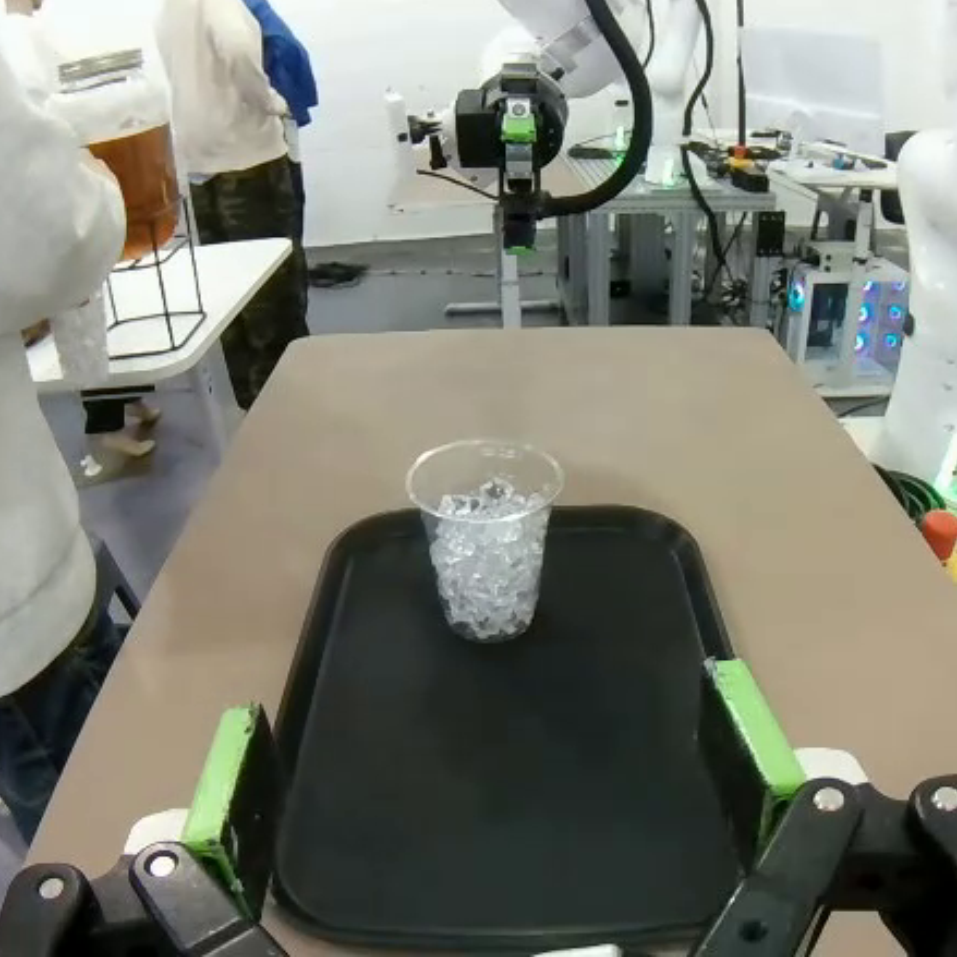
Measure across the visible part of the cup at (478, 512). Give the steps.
True span ≈ 12.0 cm
Opposite edges: (452, 629), (494, 442)
Span in pixels = √((494 − 452)² + (629 − 442)²) = 192 px
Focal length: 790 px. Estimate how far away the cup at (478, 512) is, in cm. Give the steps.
Depth = focal length × true span ÷ span in pixels = 790 × 12.0 ÷ 192 = 49.4 cm
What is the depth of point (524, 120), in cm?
51.5
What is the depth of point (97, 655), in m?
0.611
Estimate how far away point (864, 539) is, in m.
0.570
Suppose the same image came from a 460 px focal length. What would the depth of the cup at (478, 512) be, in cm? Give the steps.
Depth = focal length × true span ÷ span in pixels = 460 × 12.0 ÷ 192 = 28.8 cm
